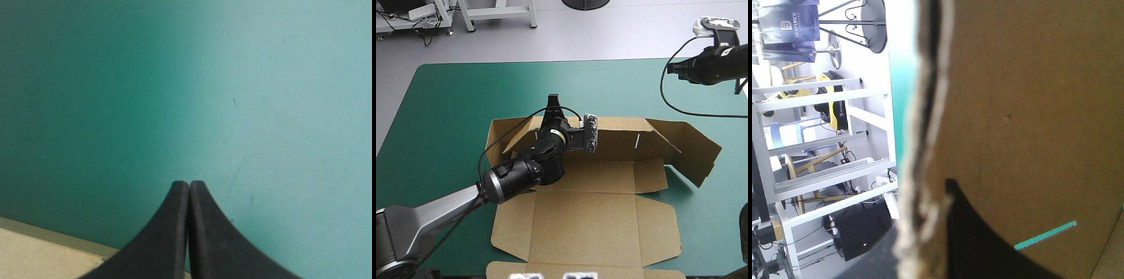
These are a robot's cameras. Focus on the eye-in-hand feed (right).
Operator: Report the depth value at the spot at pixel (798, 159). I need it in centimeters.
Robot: 343.8 centimeters
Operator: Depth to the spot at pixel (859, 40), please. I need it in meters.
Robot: 2.356 meters
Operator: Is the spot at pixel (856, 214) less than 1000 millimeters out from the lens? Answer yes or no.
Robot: No
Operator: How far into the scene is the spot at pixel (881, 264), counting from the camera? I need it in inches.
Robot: 2.5 inches
